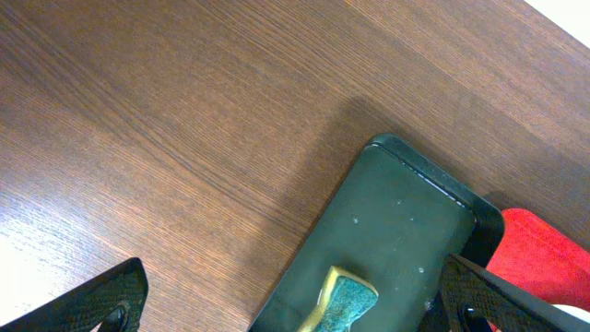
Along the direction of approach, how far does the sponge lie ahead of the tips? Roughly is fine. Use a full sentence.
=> The approach depth from the fingertips to the sponge is about 152 mm.
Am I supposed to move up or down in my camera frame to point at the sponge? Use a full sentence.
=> In the gripper's camera frame, the direction toward the sponge is down.
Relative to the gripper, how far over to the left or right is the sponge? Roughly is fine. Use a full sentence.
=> Laterally, the sponge lies away from the gripper tips by 56 mm right.
